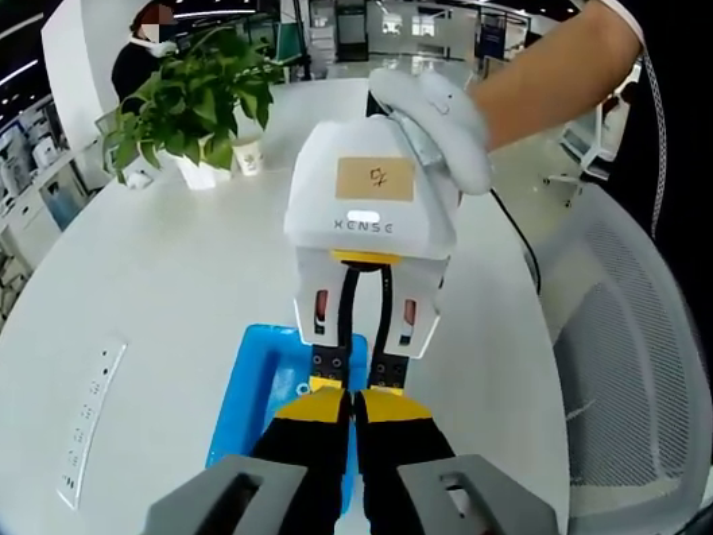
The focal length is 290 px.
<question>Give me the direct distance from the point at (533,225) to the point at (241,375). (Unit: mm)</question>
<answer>1819 millimetres</answer>
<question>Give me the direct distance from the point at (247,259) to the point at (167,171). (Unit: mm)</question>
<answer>532 millimetres</answer>
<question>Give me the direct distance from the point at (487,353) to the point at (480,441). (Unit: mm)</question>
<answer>102 millimetres</answer>
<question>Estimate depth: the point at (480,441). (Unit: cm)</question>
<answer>22.4 centimetres</answer>
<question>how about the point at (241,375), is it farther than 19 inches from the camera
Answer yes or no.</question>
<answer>No</answer>
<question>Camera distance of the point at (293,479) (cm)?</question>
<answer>5.1 centimetres</answer>
